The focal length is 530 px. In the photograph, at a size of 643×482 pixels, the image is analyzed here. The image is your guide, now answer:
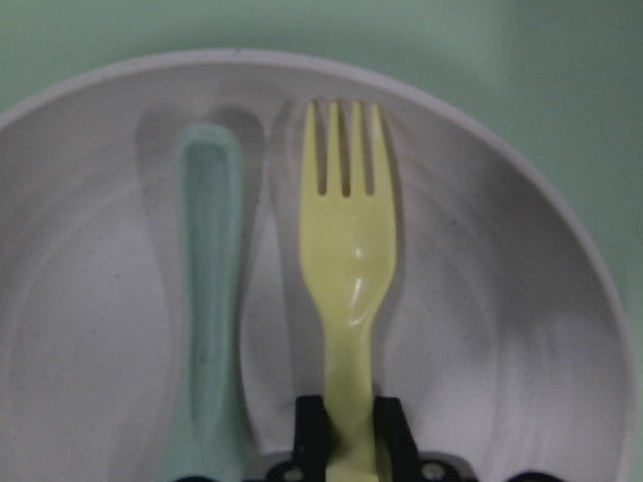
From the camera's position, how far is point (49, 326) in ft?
0.48

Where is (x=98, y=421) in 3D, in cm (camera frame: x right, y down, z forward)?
(-6.7, 5.4, 15.6)

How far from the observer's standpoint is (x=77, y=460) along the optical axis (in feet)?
0.52

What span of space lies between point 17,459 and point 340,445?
97 millimetres

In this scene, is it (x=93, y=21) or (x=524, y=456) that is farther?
(x=524, y=456)

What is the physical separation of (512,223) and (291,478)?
0.08 metres

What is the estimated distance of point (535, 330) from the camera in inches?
5.75

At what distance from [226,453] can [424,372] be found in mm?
64

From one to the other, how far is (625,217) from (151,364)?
0.469 ft

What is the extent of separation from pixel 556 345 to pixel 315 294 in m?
0.07

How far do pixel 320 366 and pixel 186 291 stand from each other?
0.04m

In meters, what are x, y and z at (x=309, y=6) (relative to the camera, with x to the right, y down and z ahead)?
(-0.003, -0.060, 0.135)

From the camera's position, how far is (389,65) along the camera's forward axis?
5.50 inches

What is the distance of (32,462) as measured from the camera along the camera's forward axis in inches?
6.14

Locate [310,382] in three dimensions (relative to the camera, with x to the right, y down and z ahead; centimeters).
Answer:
(-0.3, 4.2, 15.6)

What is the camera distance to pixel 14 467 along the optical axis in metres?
0.15

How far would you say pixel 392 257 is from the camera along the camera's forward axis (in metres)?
0.14

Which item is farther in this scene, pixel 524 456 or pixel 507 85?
pixel 524 456

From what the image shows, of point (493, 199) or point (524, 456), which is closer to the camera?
point (493, 199)

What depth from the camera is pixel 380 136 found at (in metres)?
0.13

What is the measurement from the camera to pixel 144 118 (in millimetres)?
126
